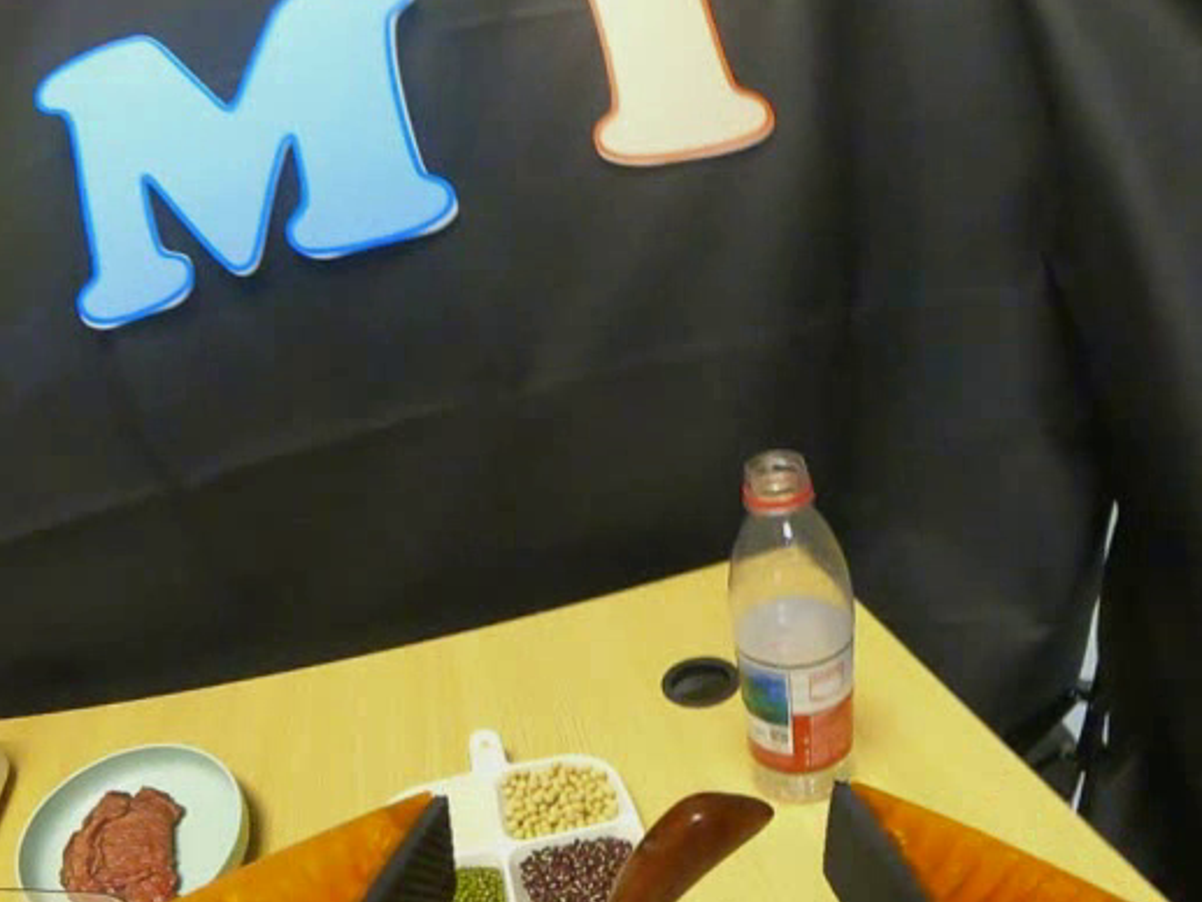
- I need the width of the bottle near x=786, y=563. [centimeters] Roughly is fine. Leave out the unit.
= 5
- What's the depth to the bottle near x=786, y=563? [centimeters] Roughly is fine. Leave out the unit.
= 31
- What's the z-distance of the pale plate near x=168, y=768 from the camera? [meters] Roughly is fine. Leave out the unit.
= 0.44
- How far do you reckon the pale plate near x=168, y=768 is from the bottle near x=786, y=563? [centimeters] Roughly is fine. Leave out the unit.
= 47
